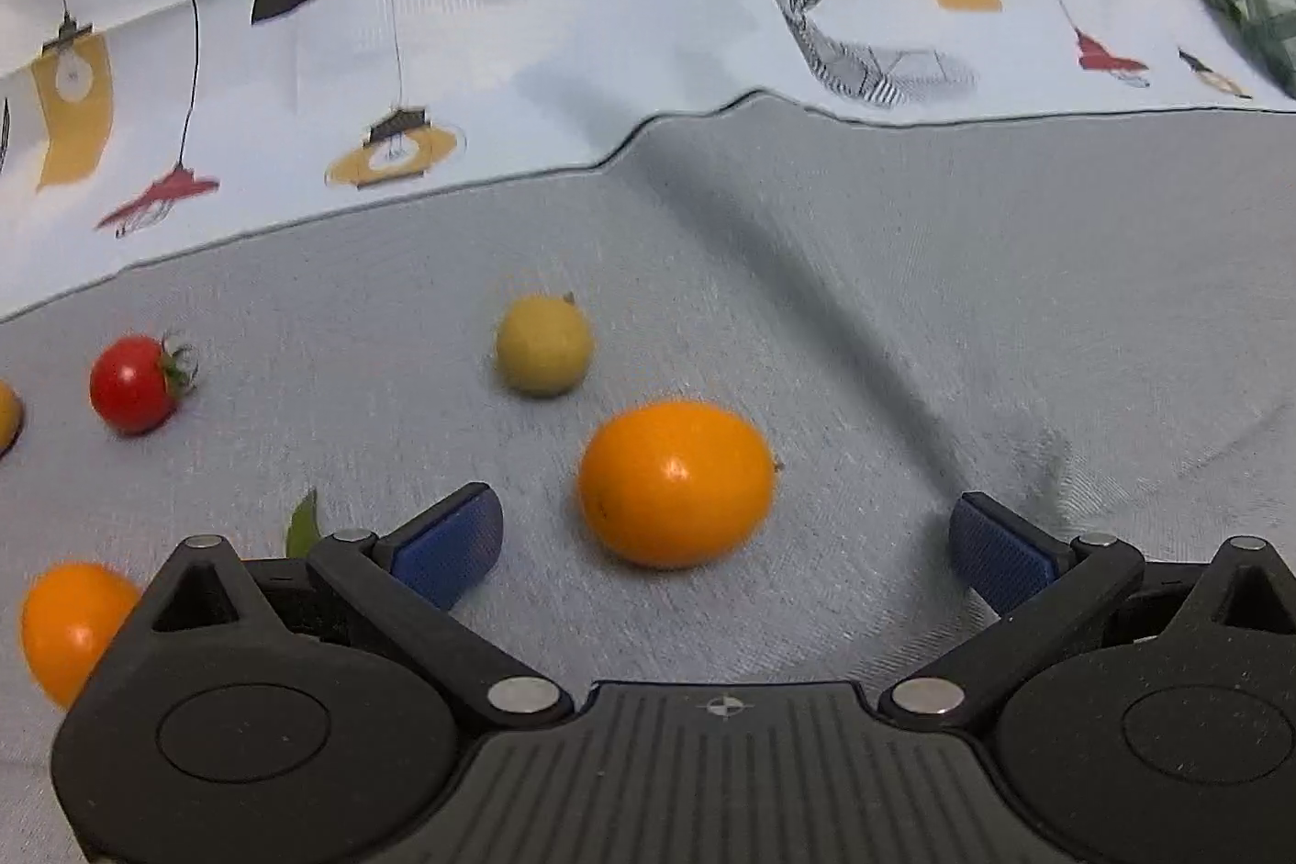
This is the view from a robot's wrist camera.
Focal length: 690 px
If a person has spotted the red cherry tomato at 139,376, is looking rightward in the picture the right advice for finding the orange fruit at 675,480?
yes
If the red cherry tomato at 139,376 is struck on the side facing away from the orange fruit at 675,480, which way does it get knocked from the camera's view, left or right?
right
